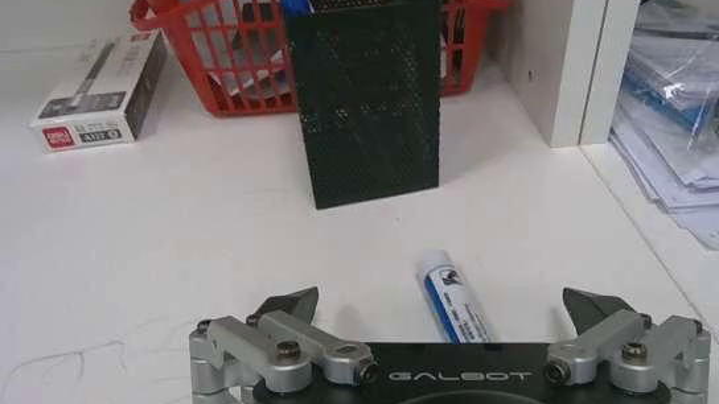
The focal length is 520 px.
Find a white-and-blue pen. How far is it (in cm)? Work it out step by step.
Location: (454, 301)
Edges: (431, 310), (474, 291)
Size in the image = sqrt((474 - 431)^2 + (310 - 291)^2) = 47 px
Physical size ≈ 2.0 cm
Depth = focal length * physical size / size in the image = 520 * 2.0 / 47 = 22.1 cm
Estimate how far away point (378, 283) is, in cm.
24.4
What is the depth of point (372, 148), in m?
0.270
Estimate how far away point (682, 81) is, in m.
0.316
